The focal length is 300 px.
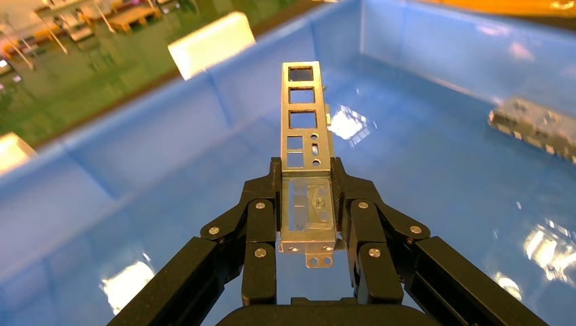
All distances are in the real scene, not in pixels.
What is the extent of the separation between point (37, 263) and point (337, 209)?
247mm

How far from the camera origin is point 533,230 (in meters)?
0.197

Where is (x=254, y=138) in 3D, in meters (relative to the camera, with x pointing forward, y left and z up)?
(0.286, 0.033, 0.027)

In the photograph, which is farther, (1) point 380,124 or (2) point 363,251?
(1) point 380,124

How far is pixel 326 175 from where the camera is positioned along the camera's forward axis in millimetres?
156

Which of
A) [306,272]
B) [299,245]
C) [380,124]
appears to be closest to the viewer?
[299,245]

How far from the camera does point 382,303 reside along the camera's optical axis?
0.260 feet

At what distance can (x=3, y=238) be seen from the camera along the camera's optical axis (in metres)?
0.214

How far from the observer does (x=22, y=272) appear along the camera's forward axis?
22.8cm

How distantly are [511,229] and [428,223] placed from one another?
2.12 inches

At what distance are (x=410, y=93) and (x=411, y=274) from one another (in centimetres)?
23.7

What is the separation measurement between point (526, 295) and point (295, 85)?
0.190m

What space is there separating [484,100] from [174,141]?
0.289 metres

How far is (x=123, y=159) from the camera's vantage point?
0.238 metres

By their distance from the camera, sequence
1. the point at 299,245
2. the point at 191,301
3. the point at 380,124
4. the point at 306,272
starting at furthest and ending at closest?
1. the point at 380,124
2. the point at 306,272
3. the point at 299,245
4. the point at 191,301

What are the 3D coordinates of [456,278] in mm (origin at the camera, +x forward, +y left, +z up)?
(85, -49, -32)

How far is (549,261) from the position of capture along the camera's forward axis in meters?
0.184

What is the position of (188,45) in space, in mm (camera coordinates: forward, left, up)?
(374, 128, 154)

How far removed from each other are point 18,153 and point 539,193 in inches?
18.36

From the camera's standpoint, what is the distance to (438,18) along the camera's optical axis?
274 millimetres

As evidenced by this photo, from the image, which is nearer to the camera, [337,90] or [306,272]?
[306,272]

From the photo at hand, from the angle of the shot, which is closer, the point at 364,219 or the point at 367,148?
the point at 364,219

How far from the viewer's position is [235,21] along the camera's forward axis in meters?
0.392
